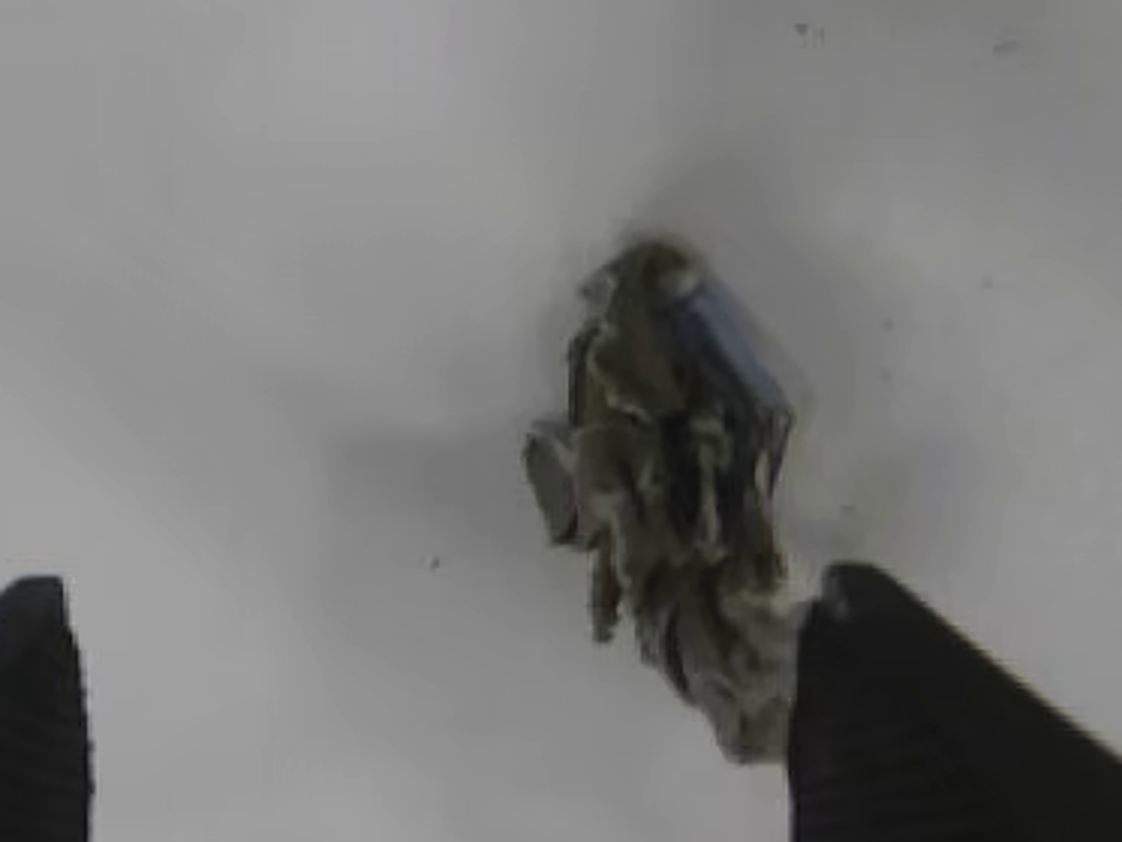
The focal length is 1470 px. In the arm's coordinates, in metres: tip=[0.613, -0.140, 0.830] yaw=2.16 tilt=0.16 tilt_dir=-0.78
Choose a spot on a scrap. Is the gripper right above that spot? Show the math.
Scrap: at (675, 482)
Going straight down, the gripper lands at: (483, 379)
Error right in the image ≈ 0.021 m
Error up in the image ≈ -0.002 m
Image right, in the arm's axes = (cos(yaw), sin(yaw)) = (cos(2.16), sin(2.16)) = (-0.556, 0.831)
Image up, in the arm's axes = (-sin(yaw), cos(yaw)) = (-0.831, -0.556)
Move = error right × image right + error up × image up = 0.021 × (-0.556, 0.831) + (-0.002) × (-0.831, -0.556) = (-0.010, 0.019) m
Goal = tip + move = (0.613, -0.140) + (-0.010, 0.019) = (0.603, -0.121) m
Length of the move = √((-0.010)² + 0.019²) = 0.021 m
Lined up (within 0.02 m)? 0.021 ≥ 0.02, so no
